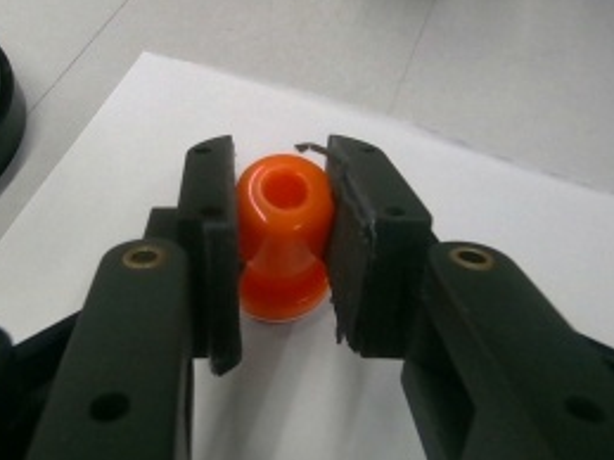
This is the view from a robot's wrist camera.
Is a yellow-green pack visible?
No.
Locate an orange stamp and estimate the distance from the camera (cm).
(283, 238), 8.7 centimeters
